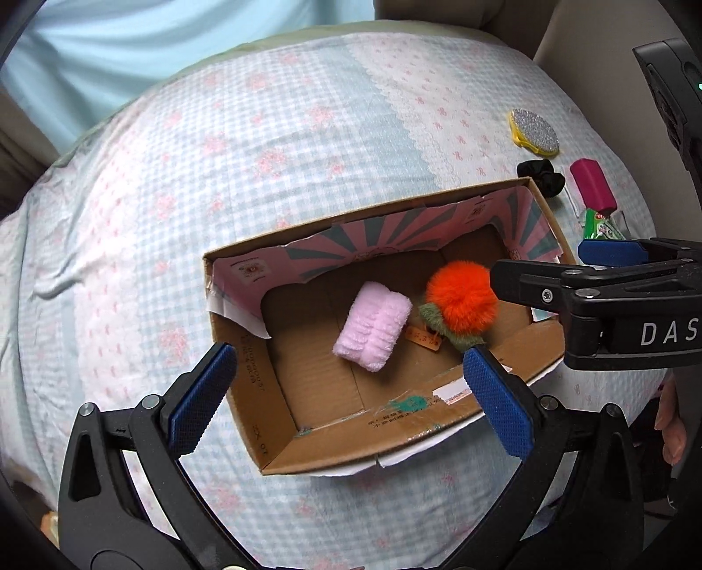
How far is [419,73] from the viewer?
396mm

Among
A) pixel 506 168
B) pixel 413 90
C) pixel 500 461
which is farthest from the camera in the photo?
pixel 413 90

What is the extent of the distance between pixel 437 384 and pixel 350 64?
522 mm

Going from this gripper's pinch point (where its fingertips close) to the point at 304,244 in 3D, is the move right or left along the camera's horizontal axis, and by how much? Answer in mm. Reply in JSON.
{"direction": "left", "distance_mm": 37}

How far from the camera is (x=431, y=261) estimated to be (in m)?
0.292

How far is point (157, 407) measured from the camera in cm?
6.4

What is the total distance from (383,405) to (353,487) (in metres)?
0.112

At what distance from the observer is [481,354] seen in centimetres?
9.9

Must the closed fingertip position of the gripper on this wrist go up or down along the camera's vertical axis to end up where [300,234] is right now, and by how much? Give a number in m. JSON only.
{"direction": "up", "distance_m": 0.061}

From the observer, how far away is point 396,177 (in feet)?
1.079

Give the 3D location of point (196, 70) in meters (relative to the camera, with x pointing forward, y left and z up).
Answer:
(0.406, 0.346, 0.440)

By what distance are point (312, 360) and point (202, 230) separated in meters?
0.211

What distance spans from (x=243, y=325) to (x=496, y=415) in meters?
0.192

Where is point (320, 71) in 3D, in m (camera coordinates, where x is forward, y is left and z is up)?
(0.394, 0.057, 0.357)

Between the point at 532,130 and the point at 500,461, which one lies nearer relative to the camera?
the point at 500,461

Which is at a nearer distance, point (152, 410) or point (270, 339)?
point (152, 410)

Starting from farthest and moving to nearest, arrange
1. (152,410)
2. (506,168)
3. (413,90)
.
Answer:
(413,90)
(506,168)
(152,410)

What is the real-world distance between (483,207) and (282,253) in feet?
0.654

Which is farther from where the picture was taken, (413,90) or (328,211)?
(413,90)

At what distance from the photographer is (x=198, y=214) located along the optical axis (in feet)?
1.017

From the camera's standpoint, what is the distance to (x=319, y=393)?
0.250m

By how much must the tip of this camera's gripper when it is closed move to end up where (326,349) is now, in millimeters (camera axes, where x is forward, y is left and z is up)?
(133, 25, -46)

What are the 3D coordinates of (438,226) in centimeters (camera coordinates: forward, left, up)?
(24.5, -8.2, 4.0)

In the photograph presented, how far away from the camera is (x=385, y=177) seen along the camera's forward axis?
32.9cm

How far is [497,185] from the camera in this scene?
8.65 inches

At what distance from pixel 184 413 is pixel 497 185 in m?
0.276

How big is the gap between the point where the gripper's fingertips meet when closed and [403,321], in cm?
11.8
